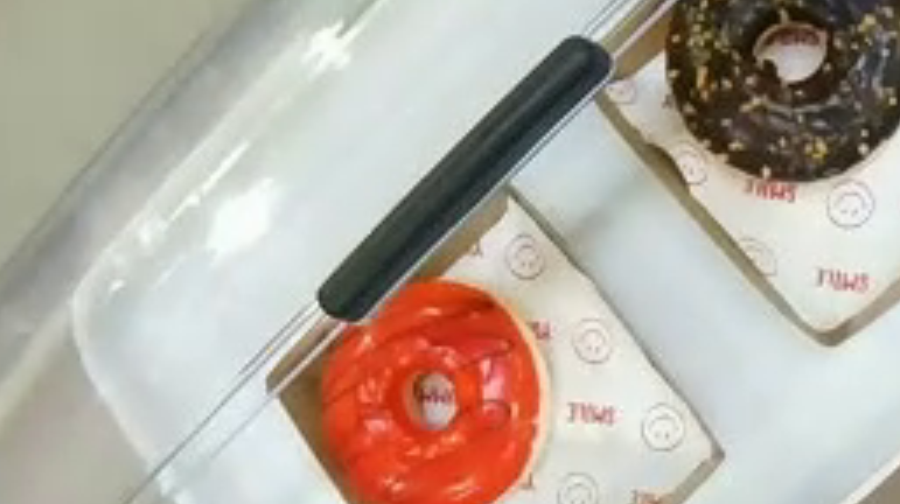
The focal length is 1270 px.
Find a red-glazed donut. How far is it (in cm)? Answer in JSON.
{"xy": [421, 470], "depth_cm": 47.6}
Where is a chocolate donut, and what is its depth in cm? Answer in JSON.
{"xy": [789, 131], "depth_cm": 44.1}
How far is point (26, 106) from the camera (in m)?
1.663
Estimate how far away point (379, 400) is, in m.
0.480
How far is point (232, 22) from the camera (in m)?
0.372
